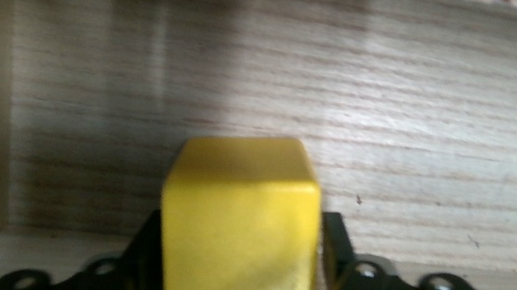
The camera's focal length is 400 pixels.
Aligning the claw with the block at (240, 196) in the gripper's own frame takes 0 mm left and 32 mm up.
